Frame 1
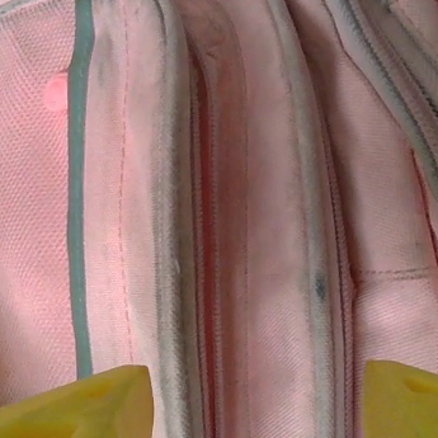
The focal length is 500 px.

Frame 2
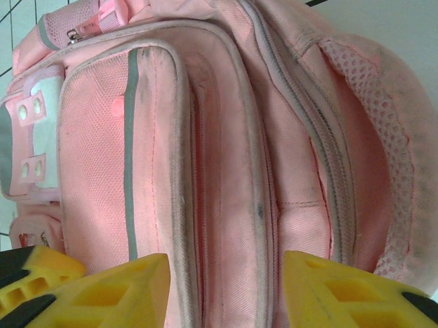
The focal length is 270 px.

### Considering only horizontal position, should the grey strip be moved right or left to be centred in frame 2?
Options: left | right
right

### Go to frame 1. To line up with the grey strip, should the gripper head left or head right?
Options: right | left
left

